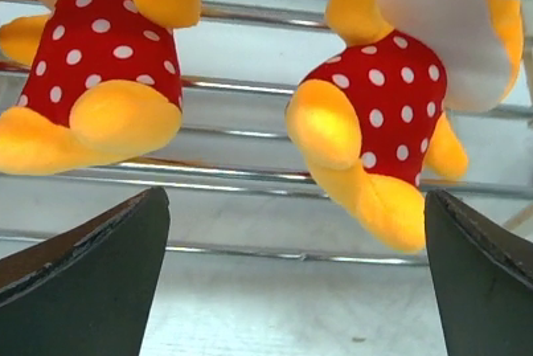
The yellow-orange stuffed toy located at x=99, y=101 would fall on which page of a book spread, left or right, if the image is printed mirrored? Right
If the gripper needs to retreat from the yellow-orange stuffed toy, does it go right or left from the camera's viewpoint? Right
